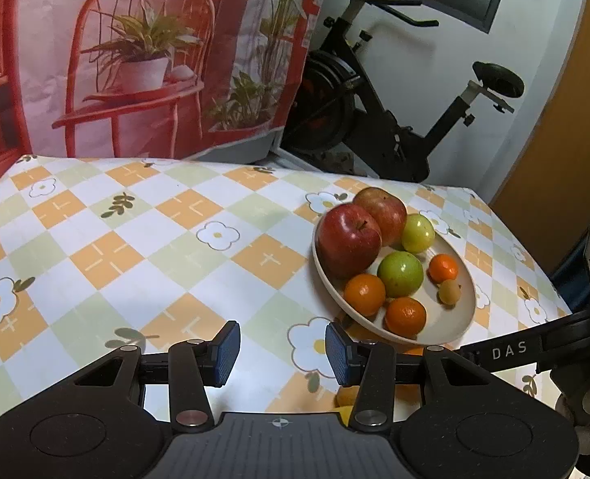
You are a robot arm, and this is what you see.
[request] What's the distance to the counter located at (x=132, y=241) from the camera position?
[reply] Approx. 26.4 cm.
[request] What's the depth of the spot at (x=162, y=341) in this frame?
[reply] Approx. 20.4 cm.
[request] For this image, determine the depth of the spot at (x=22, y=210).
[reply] Approx. 24.7 cm.
